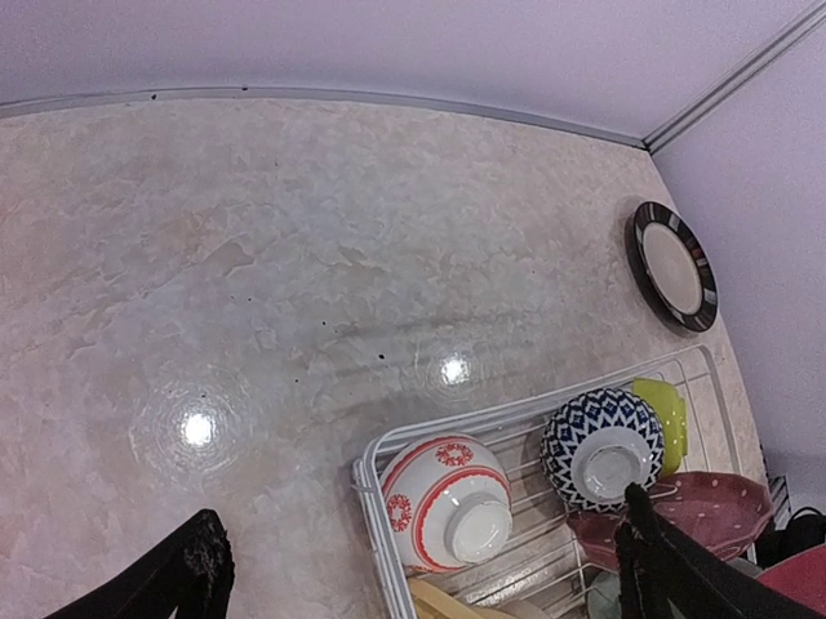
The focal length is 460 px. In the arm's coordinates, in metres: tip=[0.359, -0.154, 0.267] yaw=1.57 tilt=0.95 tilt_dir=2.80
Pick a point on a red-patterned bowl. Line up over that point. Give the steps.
Red-patterned bowl: pixel (445, 490)
Where the gripper would land: (273, 509)
Error right in the image ≈ 0.100 m
Error up in the image ≈ 0.015 m
Image right, in the arm's axes = (cos(yaw), sin(yaw)) = (cos(1.57), sin(1.57)) = (0.001, 1.000)
Image up, in the arm's axes = (-sin(yaw), cos(yaw)) = (-1.000, 0.001)
Move = error right · image right + error up · image up = 0.100 · (0.001, 1.000) + 0.015 · (-1.000, 0.001) = (-0.015, 0.100) m
Goal = tip + move = (0.359, -0.154) + (-0.015, 0.100) = (0.344, -0.054) m
Length of the move = √((-0.015)² + 0.100²) = 0.101 m
Lined up already (within 0.02 m)? 0.101 ≥ 0.02, so no
